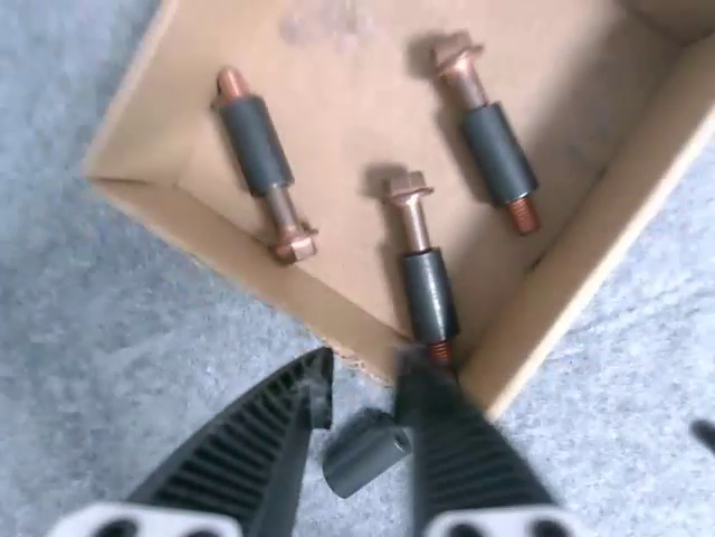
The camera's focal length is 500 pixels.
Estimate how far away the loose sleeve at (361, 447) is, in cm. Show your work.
Real size ≈ 2.5 cm
Edge pixels: (345, 423), (380, 474)
Size in pixels = √((380 - 345)² + (474 - 423)²) = 62 px
Depth = focal length × real size / size in pixels = 500 × 2.5 / 62 = 20.2 cm
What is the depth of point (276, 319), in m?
0.211
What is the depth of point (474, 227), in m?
0.198
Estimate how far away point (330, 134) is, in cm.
19.6
